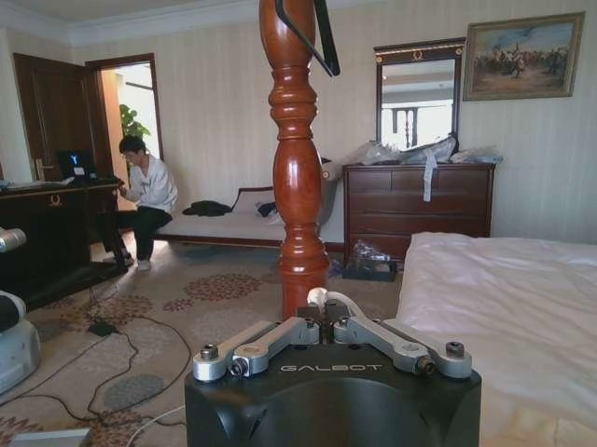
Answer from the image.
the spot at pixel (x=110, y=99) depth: 438.6 centimeters
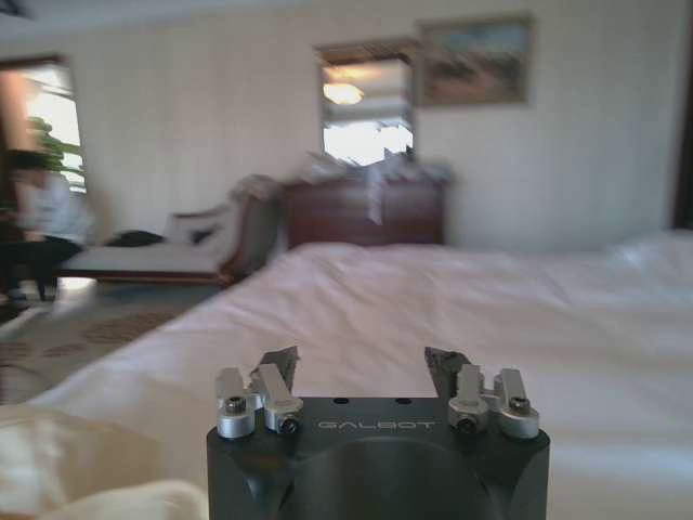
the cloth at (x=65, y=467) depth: 28.0 centimeters
